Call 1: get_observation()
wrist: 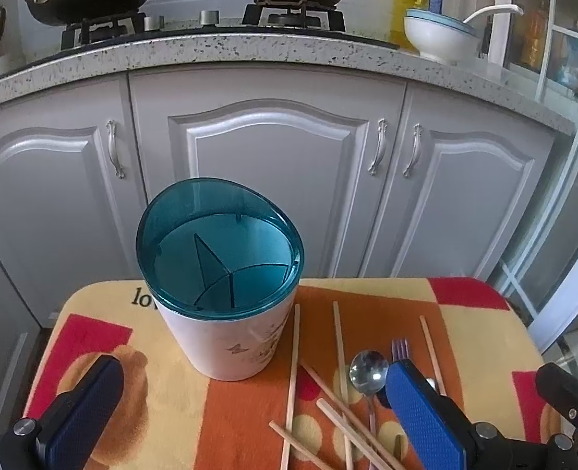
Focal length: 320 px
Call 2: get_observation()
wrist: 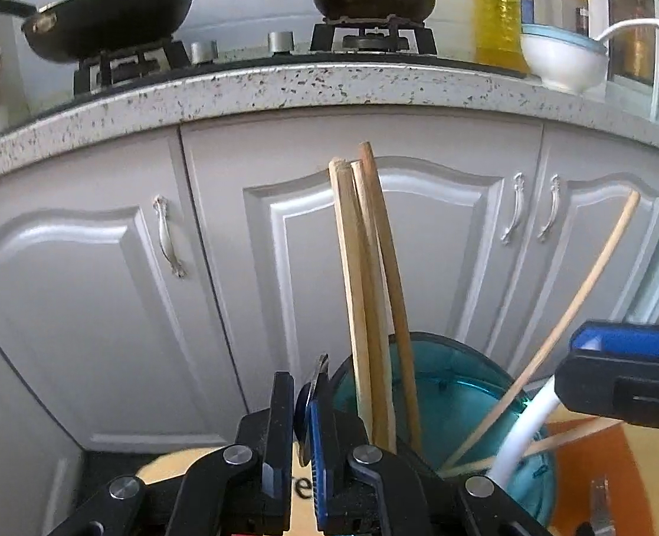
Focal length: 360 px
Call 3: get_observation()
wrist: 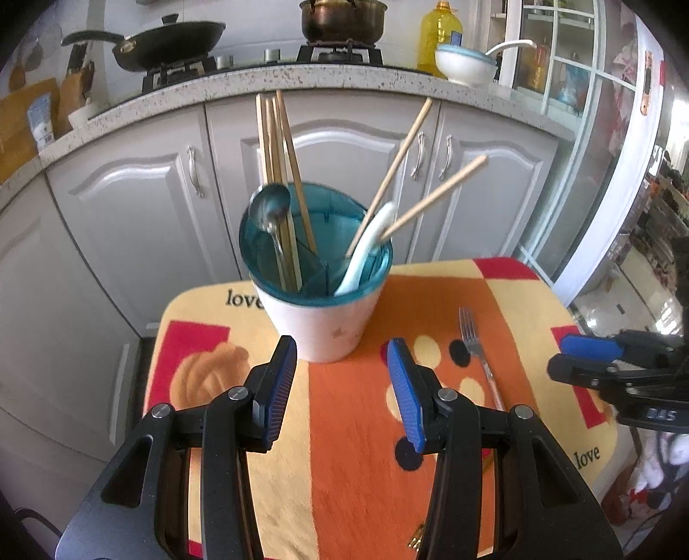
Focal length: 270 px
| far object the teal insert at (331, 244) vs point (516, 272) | Point (516, 272). |
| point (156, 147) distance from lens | 36.4 centimeters. |
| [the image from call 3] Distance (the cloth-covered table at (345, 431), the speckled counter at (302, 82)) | 48.8 centimeters. |
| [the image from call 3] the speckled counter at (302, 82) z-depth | 34.2 centimeters. |
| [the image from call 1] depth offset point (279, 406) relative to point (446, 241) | -45.9 centimeters. |
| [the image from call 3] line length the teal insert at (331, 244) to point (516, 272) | 33.5 centimeters. |
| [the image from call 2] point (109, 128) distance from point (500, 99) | 42.3 centimeters. |
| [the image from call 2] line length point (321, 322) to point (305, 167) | 23.3 centimeters. |
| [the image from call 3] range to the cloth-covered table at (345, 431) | 22.3 centimeters. |
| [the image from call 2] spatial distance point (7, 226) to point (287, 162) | 38.7 centimeters. |
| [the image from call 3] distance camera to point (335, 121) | 42.7 centimeters. |
